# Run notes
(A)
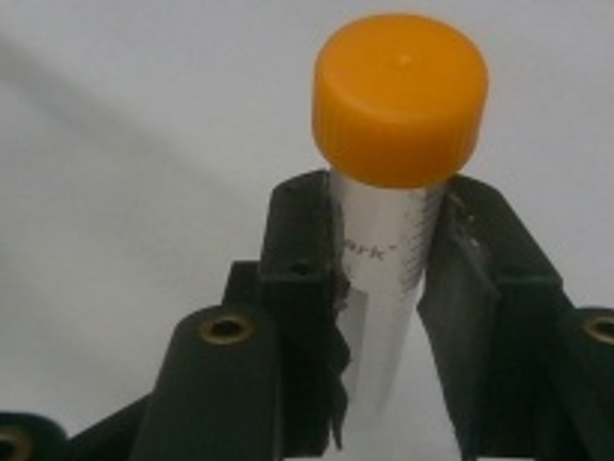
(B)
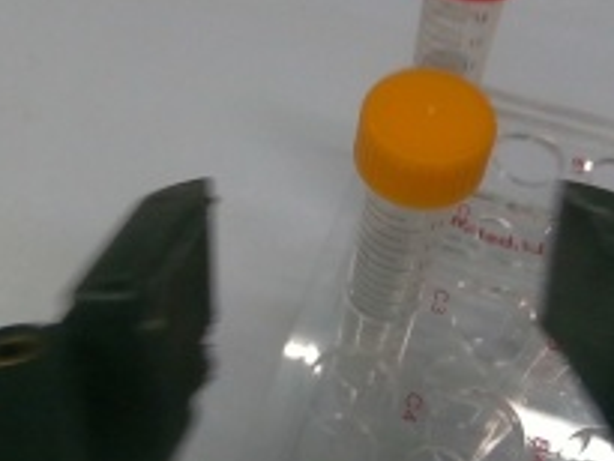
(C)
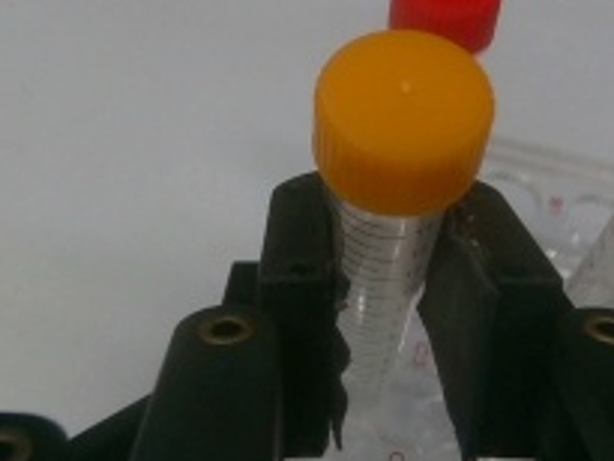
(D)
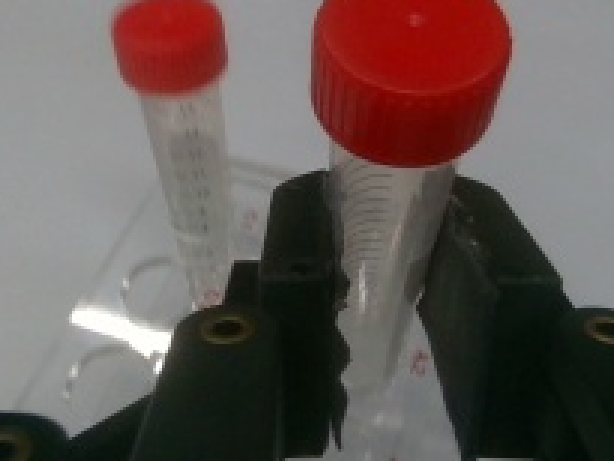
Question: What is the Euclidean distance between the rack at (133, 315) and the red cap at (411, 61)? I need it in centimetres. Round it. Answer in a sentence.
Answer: The actual distance between the rack at (133, 315) and the red cap at (411, 61) is close to 19 cm.

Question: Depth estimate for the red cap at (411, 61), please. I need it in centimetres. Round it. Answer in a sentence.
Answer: The photo places the red cap at (411, 61) at a depth of 5 cm.

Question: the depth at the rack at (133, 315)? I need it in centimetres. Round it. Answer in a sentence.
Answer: The depth of the rack at (133, 315) is 22 cm.

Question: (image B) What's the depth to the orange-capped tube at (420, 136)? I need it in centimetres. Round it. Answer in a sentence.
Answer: The depth of the orange-capped tube at (420, 136) is 9 cm.

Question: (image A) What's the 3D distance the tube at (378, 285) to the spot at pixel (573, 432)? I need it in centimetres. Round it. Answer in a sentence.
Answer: The Euclidean distance from the tube at (378, 285) to the spot at pixel (573, 432) measures 3 cm.

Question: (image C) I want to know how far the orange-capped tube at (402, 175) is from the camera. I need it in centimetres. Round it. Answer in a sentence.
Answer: The z-distance from the camera to the orange-capped tube at (402, 175) is 6 cm.

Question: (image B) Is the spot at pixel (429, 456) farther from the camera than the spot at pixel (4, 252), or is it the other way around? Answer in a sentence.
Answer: Ranking the spot at pixel (429, 456) and the spot at pixel (4, 252) by depth, the farther comes out as the spot at pixel (4, 252).

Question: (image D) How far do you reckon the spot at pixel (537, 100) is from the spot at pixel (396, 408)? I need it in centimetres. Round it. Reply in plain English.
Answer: Straight-line distance, the spot at pixel (537, 100) to the spot at pixel (396, 408): 17 cm.

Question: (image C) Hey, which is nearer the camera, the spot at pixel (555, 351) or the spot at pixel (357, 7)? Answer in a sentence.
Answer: The spot at pixel (555, 351) and the spot at pixel (357, 7) differ in depth, and the closer of them is the spot at pixel (555, 351).

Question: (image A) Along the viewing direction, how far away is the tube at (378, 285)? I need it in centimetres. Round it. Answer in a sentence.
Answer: The range from the camera to the tube at (378, 285) is 9 cm.

